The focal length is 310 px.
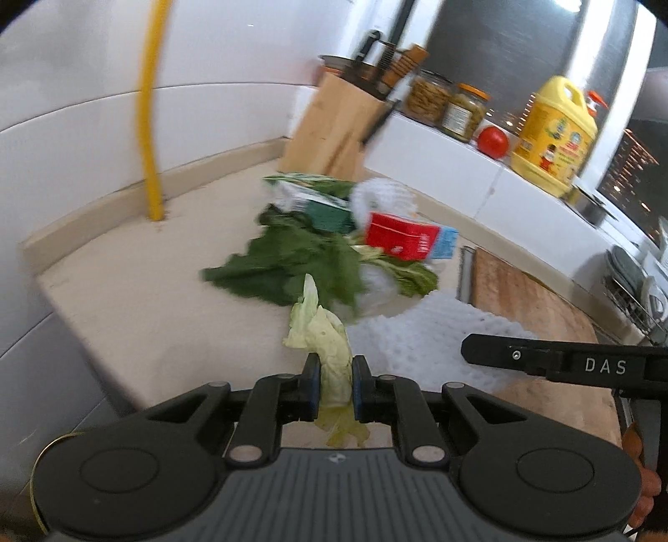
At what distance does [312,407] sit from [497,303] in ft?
1.226

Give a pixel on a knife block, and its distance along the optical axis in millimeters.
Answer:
(338, 134), 476 millimeters

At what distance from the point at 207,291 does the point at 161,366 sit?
9.7 cm

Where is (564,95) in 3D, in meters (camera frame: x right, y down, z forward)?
(0.405, -0.341, 0.356)

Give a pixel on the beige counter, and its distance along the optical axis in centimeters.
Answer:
(138, 309), 24.7 centimeters

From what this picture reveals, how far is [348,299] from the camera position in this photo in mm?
279

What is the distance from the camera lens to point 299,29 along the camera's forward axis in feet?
1.409

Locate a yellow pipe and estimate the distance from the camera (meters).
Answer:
(145,116), 0.271 meters

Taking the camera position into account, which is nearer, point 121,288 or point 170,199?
point 121,288

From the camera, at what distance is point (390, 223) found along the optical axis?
0.328 m

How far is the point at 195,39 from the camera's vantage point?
0.272 meters

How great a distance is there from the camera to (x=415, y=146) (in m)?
0.538

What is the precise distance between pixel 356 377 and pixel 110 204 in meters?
0.362

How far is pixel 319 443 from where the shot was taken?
0.210m

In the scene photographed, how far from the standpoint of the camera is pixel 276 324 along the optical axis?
0.286m

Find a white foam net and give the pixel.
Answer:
(422, 338)

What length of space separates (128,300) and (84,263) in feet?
0.290

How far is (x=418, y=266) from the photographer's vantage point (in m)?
0.345

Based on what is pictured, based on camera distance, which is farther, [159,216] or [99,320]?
[159,216]

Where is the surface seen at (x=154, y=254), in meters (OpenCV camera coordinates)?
(-0.203, -0.038, 0.304)

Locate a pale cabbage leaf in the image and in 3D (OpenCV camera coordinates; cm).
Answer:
(322, 334), at (-0.7, 2.3, 15.1)

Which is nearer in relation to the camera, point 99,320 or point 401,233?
point 99,320

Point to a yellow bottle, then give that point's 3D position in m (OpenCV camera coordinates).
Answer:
(555, 134), at (0.393, -0.275, 0.400)
